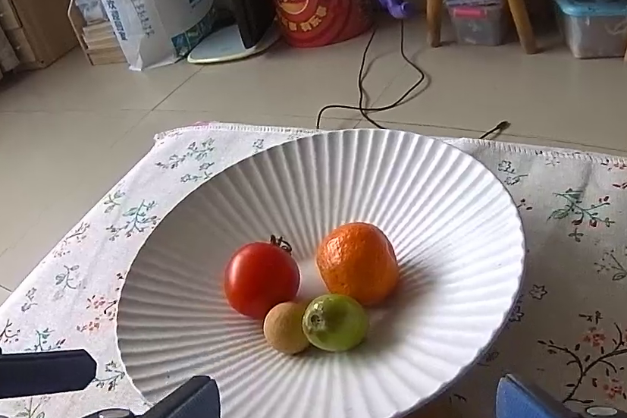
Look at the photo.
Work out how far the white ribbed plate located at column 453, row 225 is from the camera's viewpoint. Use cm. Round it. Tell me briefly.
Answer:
About 29 centimetres.
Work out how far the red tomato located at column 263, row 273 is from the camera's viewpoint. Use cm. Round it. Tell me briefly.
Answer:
About 28 centimetres.
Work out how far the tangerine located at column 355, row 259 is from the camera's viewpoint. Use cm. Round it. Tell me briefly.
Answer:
About 27 centimetres.
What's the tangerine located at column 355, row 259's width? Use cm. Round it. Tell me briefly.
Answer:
About 4 centimetres across.
